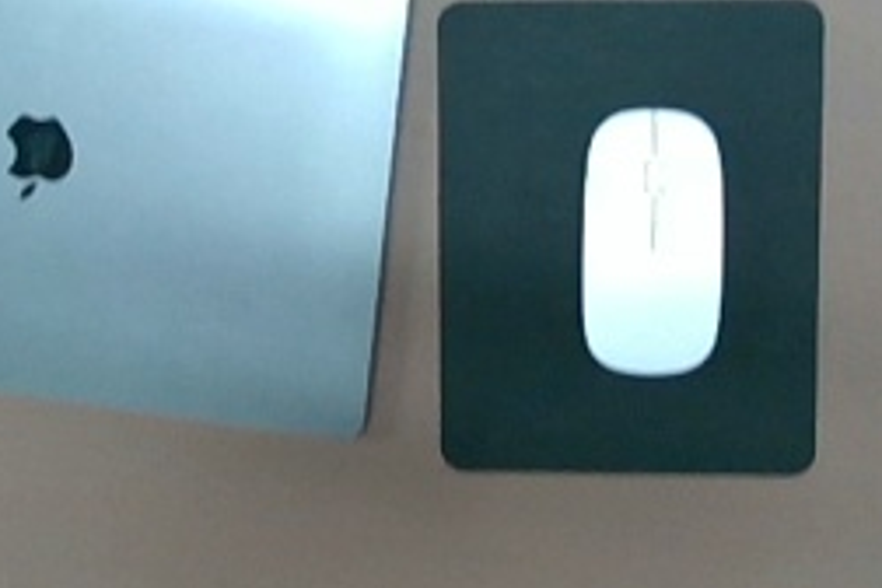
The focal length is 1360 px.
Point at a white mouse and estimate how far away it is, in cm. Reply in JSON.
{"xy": [652, 229], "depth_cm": 58.4}
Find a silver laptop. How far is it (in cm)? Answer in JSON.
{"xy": [40, 159], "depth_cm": 59.2}
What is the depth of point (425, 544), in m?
0.606
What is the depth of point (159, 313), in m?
0.595
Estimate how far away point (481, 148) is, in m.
0.588
